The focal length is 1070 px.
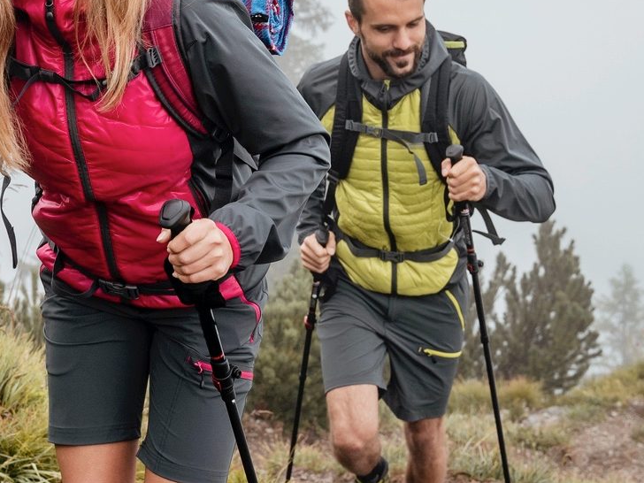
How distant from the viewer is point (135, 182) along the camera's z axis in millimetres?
2988

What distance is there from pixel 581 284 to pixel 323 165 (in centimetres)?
1279

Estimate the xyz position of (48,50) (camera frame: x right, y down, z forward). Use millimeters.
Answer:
(-756, -529, 3006)

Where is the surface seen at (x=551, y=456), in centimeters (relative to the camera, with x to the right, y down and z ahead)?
(220, 205, 1017)

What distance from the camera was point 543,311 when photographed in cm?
1482

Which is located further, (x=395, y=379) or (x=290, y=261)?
(x=290, y=261)

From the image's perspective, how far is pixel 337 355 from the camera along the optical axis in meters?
4.98

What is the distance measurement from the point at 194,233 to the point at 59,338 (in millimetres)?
829

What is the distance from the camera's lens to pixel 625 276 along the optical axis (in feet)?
241

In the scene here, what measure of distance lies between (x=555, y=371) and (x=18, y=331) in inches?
347

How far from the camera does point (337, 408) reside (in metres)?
4.92

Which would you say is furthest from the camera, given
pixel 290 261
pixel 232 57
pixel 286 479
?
pixel 290 261

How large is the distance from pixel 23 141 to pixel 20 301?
545 centimetres

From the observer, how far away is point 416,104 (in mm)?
4835

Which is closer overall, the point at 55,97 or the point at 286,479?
the point at 55,97

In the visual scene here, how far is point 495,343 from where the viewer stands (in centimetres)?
1471

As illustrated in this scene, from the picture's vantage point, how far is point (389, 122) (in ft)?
15.9

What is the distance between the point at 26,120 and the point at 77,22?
1.01 feet

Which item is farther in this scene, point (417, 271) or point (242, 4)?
point (417, 271)

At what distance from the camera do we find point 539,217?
478 centimetres

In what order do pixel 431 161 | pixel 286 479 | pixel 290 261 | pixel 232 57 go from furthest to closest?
pixel 290 261 → pixel 286 479 → pixel 431 161 → pixel 232 57

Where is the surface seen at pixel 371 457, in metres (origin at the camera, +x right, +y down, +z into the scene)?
(0.23, 1.01, 5.04)

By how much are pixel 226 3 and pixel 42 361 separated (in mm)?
3441
